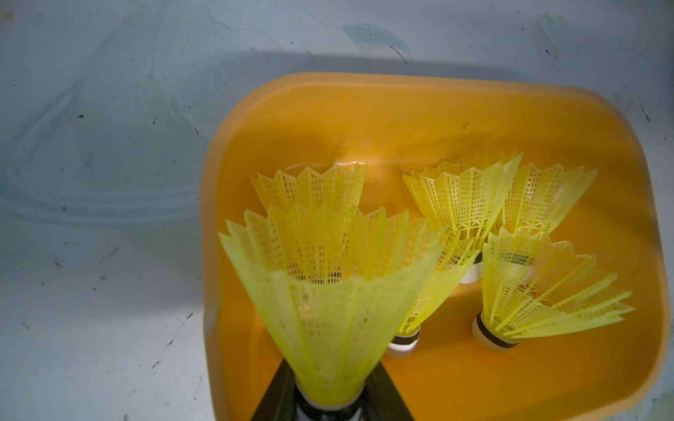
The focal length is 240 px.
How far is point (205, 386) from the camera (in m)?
0.141
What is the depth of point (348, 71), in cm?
17.7
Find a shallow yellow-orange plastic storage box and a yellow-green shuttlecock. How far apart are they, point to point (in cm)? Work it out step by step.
Shallow yellow-orange plastic storage box: at (396, 123), depth: about 13.0 cm
Yellow-green shuttlecock: at (546, 192), depth: about 14.5 cm
Offset in the image plane: about 10.2 cm
Depth offset = 14.5 - 13.0 = 1.5 cm
Total distance = sqrt(offset in the image plane^2 + depth offset^2) = sqrt(10.2^2 + 1.5^2) = 10.3 cm
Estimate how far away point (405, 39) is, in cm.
19.1
